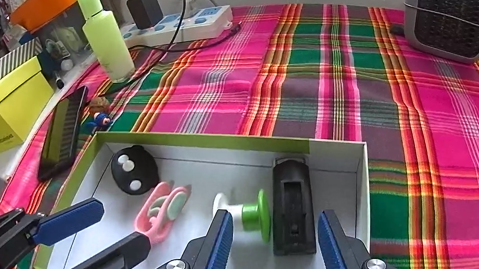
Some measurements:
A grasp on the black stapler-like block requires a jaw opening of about 2.5 centimeters.
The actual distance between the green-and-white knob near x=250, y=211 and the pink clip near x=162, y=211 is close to 6.8 centimeters.
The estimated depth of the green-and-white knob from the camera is 14.9 centimeters.
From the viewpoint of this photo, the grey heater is 20.6 centimeters away.
